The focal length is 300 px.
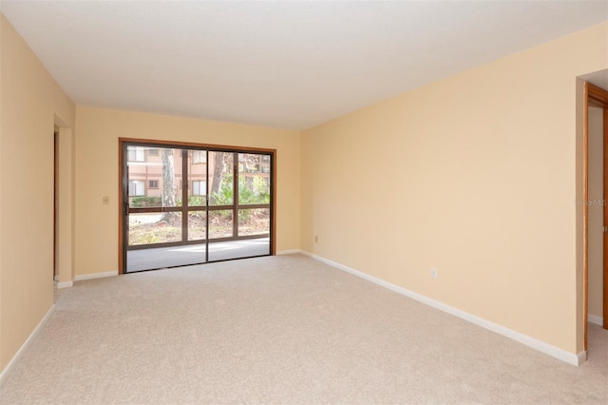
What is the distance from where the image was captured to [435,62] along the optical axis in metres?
2.82

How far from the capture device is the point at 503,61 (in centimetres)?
272

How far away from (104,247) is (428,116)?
4.89 meters

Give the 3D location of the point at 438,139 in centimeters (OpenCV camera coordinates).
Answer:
(148, -70, 333)

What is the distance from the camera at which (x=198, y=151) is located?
559 cm

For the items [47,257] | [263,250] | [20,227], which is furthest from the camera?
[263,250]

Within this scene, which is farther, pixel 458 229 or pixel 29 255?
pixel 458 229

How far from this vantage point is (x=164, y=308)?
3311 millimetres

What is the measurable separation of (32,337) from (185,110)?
3304 mm

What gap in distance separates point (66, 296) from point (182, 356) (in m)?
2.39

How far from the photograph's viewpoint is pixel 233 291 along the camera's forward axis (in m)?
3.88

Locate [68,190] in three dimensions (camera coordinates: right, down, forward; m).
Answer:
(-3.14, -0.16, 4.02)

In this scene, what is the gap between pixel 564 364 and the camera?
7.50 ft

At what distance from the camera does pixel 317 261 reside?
551 cm

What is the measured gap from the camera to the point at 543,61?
2.46m

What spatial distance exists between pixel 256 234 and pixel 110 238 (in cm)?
330

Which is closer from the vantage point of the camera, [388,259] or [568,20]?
[568,20]

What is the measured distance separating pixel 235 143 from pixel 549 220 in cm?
465

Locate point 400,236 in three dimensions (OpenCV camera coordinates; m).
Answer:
(1.23, 0.43, 3.86)

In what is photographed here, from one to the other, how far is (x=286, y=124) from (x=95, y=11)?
3.60 m

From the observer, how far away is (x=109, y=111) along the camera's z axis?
4.57 metres

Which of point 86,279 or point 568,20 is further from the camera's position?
point 86,279

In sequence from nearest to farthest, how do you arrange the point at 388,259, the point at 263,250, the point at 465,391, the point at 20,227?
the point at 465,391, the point at 20,227, the point at 388,259, the point at 263,250
